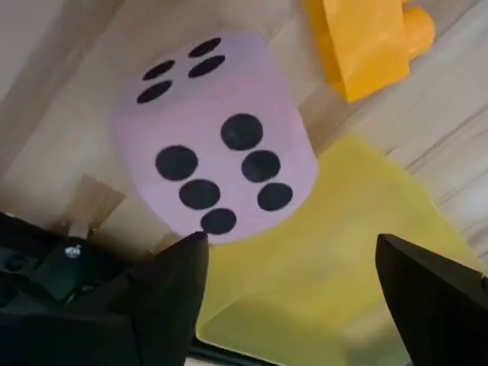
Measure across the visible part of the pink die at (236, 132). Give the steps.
Physical size ≈ 7.5 cm
Edges: (133, 181), (293, 106)
Size in the image = √((293 - 133)² + (181 - 106)²) = 177 px
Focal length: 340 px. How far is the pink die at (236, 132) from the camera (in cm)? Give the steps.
Distance from the camera = focal length · physical size / size in the image = 340 · 7.5 / 177 = 14.4 cm
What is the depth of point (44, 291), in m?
0.231
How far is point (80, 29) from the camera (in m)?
0.169
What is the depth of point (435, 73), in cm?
22.9
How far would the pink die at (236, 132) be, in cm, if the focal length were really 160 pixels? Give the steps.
Distance from the camera = focal length · physical size / size in the image = 160 · 7.5 / 177 = 6.8 cm
